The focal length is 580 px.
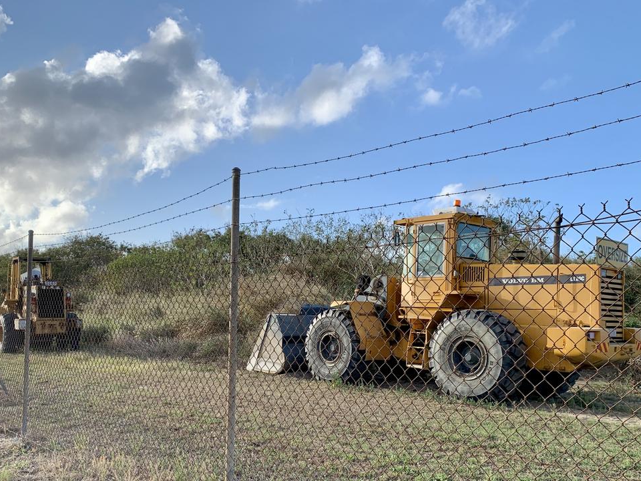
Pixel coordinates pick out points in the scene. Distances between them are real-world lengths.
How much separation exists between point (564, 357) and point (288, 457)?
12.2 ft

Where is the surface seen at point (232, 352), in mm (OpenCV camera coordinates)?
(-539, 680, 3497)

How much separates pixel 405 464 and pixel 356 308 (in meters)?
4.28

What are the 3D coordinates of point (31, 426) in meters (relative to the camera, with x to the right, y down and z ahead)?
(-2.98, 1.91, 5.80)

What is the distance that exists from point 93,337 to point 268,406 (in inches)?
95.8

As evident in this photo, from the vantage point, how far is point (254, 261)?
15.1 feet

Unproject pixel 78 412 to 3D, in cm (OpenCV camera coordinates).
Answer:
(-289, 206, 677)

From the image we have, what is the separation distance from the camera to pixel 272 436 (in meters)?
5.79

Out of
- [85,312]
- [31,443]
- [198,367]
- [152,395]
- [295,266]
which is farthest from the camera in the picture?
[198,367]

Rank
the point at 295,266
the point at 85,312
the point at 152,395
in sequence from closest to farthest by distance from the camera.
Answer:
the point at 295,266 < the point at 85,312 < the point at 152,395

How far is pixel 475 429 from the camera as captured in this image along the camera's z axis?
5946 mm

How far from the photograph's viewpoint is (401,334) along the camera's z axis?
9.20 m

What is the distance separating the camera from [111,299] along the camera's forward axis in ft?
18.0

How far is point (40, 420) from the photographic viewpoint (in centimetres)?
632

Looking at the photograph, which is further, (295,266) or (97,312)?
(97,312)

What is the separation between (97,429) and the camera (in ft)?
19.1

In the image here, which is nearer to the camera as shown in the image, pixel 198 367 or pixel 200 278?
pixel 200 278

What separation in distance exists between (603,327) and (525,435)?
2304 millimetres

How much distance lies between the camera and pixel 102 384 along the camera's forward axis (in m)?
9.14

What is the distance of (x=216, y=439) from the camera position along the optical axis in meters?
5.63

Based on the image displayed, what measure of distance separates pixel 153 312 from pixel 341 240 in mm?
3131

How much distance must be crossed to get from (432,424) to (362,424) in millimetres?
819

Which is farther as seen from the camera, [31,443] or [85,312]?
[85,312]
